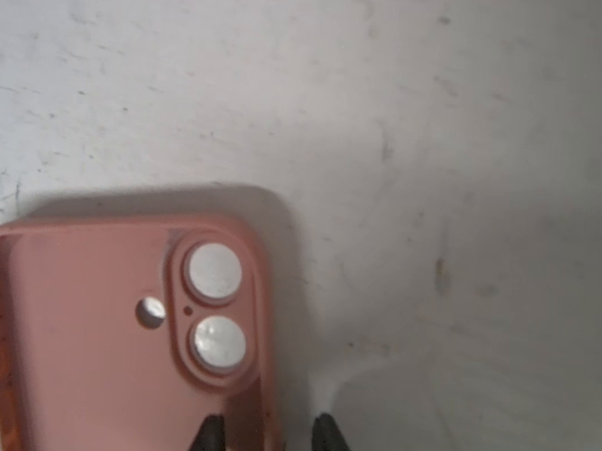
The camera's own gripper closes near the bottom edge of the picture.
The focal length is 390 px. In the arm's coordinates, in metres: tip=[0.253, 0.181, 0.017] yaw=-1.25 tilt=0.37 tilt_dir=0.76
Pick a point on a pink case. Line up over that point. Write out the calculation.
Pink case: at (101, 381)
Where the gripper would land: (265, 428)
Gap right in the picture ≈ -0.044 m
Gap up in the picture ≈ 0.008 m
Picture right, in the arm's axes = (cos(yaw), sin(yaw)) = (cos(-1.25), sin(-1.25)) = (0.315, -0.949)
Picture up, in the arm's axes = (-sin(yaw), cos(yaw)) = (0.949, 0.315)
Move = gap right × picture right + gap up × picture up = -0.044 × (0.315, -0.949) + 0.008 × (0.949, 0.315) = (-0.006, 0.044) m
New position = tip + move = (0.253, 0.181) + (-0.006, 0.044) = (0.247, 0.225) m
Length of the move = √((-0.006)² + 0.044²) = 0.044 m
Lined up before the move (within 0.02 m)? 0.044 ≥ 0.02, so no
